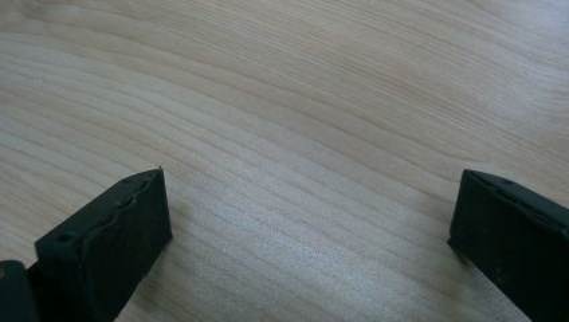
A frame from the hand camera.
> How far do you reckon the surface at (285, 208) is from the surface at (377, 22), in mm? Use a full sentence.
distance from the surface at (285, 208) to the surface at (377, 22) is roughly 103 mm
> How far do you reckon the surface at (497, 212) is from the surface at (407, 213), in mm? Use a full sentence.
distance from the surface at (497, 212) to the surface at (407, 213) is roughly 33 mm
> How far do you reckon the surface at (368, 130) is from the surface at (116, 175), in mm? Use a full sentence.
distance from the surface at (368, 130) to the surface at (116, 175) is roughly 97 mm
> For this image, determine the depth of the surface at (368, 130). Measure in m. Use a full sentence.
The surface at (368, 130) lies at roughly 0.114 m from the camera.
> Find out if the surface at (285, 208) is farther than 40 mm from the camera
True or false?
true
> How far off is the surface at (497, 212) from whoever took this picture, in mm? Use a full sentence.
The estimated depth of the surface at (497, 212) from the camera is 68 mm.
